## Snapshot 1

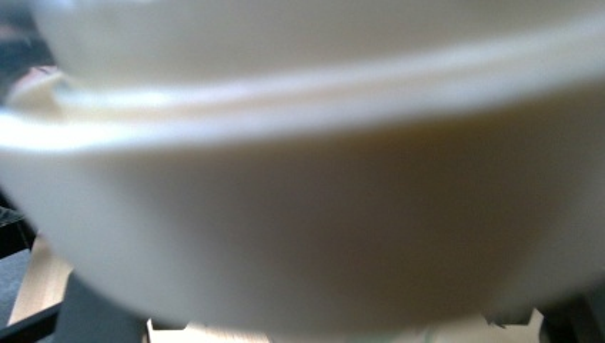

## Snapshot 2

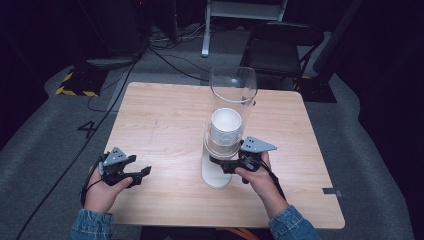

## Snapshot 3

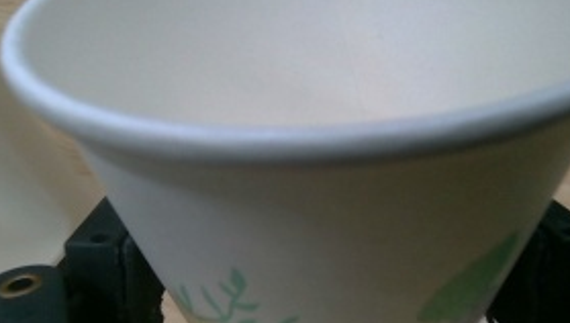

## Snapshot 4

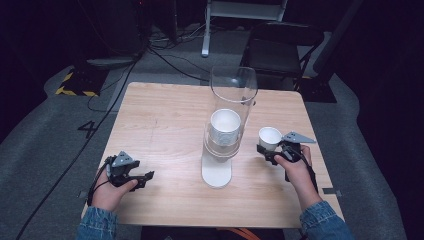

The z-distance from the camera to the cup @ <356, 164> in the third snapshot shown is 35 millimetres.
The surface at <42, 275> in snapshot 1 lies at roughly 284 millimetres from the camera.
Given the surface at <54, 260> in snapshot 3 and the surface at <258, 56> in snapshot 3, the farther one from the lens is the surface at <54, 260> in snapshot 3.
